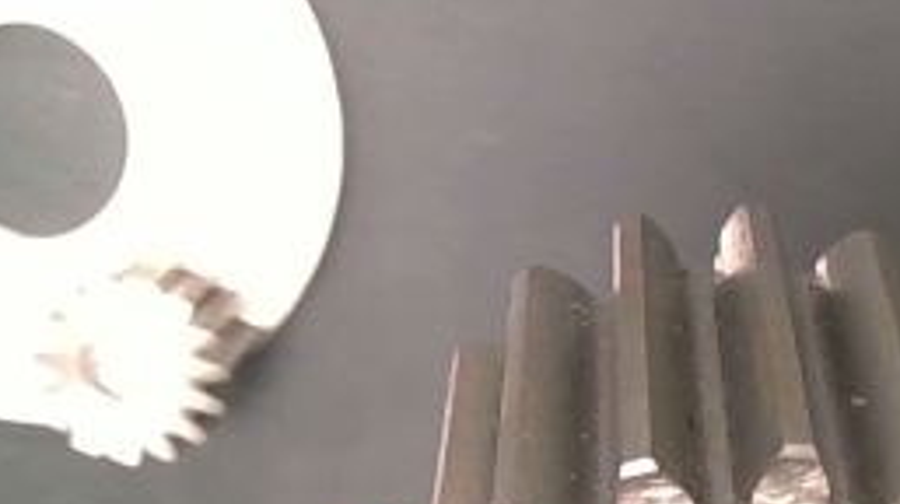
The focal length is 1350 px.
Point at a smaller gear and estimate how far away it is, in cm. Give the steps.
Pixel: (145, 351)
Opposite edges: (91, 452), (185, 272)
Size in the image = √((185 − 91)² + (452 − 272)²) = 203 px
True size ≈ 4.4 cm
Distance = focal length × true size / size in the image = 1350 × 4.4 / 203 = 29.3 cm
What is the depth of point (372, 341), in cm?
31.2
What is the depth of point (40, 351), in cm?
29.8
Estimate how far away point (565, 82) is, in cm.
30.2
